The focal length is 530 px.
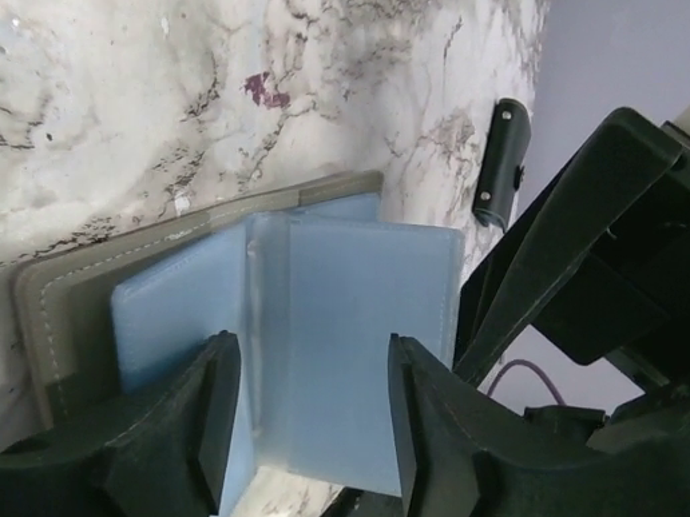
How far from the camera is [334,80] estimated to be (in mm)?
208

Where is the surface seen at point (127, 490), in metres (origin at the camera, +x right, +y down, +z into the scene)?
(-0.032, 0.034, 0.074)

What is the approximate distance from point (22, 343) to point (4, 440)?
0.02m

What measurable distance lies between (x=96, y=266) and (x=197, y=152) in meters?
0.04

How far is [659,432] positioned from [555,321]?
0.185 feet

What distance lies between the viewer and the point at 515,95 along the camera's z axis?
549mm

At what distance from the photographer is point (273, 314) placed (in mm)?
172

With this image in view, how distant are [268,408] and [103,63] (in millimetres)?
119

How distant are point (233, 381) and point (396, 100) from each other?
17.3 cm

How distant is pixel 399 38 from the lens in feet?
0.84

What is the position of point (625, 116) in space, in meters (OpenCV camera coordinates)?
(0.077, -0.039, 0.146)

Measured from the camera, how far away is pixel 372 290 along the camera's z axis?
0.16 m

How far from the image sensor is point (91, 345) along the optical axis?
0.12 meters

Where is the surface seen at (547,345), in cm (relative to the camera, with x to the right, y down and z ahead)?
(29.0, 12.5, 75.0)

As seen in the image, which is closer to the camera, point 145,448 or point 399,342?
point 145,448

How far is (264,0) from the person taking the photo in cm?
16.0

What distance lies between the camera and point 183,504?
100 mm

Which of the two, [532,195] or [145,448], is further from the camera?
[532,195]

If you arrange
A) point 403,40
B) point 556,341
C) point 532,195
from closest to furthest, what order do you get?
point 556,341
point 403,40
point 532,195

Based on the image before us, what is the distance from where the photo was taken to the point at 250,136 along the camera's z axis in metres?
0.17

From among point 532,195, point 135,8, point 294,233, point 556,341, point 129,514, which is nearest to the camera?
point 129,514

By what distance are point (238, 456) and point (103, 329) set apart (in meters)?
0.08

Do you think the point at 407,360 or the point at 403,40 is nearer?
the point at 407,360
